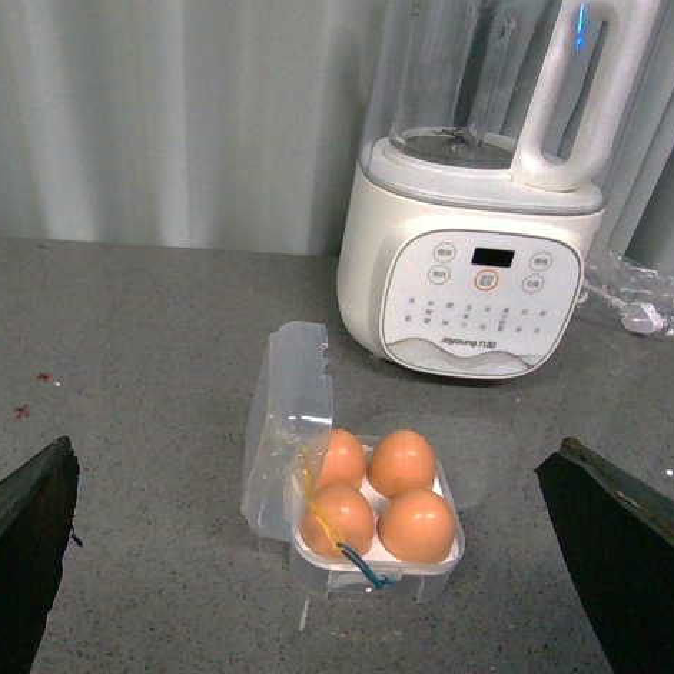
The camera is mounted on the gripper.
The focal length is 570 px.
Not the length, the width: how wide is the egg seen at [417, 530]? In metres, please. About 0.041 metres, judging by the image.
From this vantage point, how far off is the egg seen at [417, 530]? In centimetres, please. Close to 31.2 centimetres.
